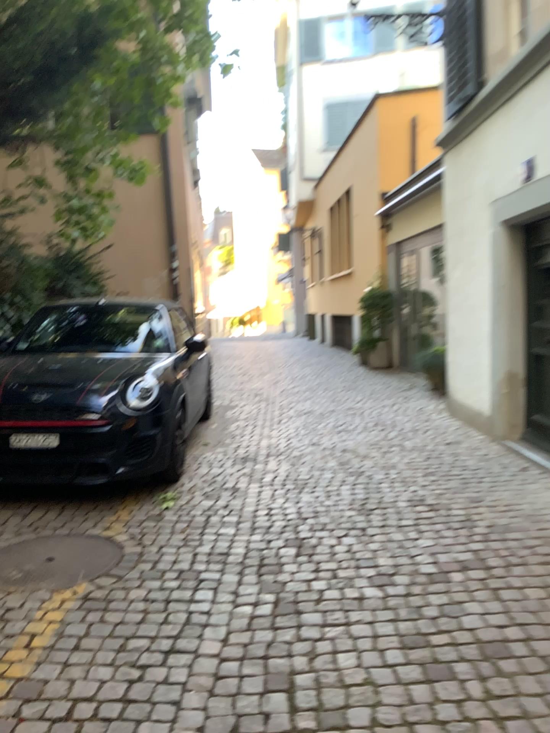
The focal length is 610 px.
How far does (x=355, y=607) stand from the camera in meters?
2.59

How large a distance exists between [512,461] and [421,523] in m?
1.49

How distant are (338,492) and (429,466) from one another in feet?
2.82

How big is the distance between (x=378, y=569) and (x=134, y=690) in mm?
1280

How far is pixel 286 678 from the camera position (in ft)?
7.04

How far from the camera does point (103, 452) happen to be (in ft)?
13.4

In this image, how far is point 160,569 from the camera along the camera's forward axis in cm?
301

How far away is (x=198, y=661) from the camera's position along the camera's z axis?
2268 mm

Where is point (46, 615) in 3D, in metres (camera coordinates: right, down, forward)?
(-0.97, 1.09, 2.57)

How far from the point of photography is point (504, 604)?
8.25 feet

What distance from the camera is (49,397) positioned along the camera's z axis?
421cm

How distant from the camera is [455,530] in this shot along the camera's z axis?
3.33m

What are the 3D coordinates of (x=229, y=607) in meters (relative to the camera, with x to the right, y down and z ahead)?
(-0.19, 1.08, 2.64)

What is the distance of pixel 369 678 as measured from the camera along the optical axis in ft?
6.92

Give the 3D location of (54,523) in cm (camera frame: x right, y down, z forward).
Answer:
(-131, 99, 363)

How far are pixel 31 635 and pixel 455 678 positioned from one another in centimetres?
162
